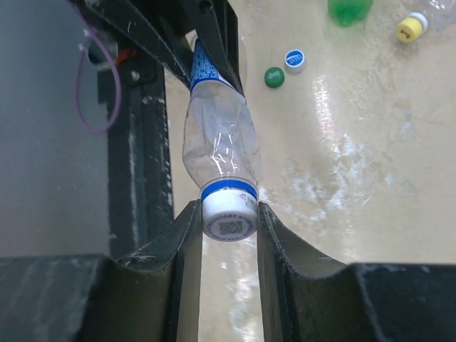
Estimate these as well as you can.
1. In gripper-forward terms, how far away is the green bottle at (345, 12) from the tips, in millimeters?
348 millimeters.
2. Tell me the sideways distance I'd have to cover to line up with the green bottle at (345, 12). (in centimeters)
Right: 16.0 centimeters.
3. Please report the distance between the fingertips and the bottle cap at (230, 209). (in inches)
0.6 inches.
